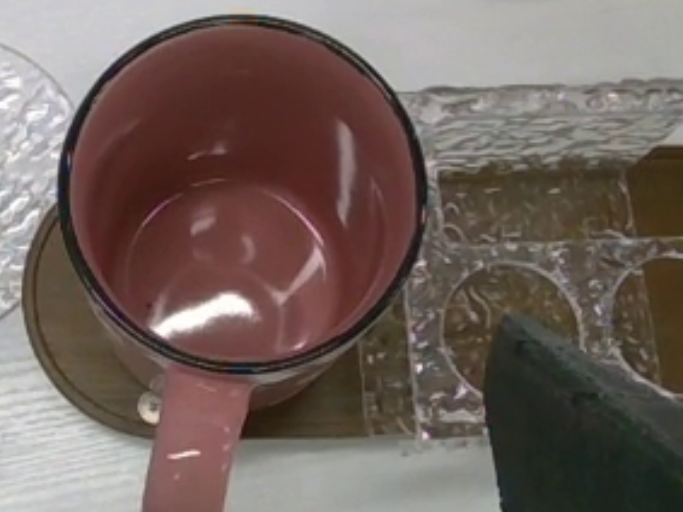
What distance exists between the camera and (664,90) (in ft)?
1.01

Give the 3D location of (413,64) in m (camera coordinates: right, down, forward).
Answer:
(0.027, -0.075, 0.413)

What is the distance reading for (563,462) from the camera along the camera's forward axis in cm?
11.9

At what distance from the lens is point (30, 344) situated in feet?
1.20

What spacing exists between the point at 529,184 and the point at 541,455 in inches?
9.33

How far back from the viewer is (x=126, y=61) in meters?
0.24

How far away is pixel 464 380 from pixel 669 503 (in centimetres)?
18.8

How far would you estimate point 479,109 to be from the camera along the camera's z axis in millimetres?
295

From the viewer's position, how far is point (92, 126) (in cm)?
24.7

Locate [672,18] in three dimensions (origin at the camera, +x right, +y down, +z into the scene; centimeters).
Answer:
(13.0, -9.6, 43.4)

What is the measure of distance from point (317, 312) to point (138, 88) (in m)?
0.12

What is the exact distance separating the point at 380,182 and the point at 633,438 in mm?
177

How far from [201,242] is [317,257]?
3.9 centimetres

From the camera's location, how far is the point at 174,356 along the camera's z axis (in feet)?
0.76

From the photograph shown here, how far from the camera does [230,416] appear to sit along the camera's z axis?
237 mm

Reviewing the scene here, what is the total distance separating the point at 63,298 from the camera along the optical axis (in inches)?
13.56

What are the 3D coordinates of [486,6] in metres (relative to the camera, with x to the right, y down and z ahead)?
(0.056, -0.100, 0.424)
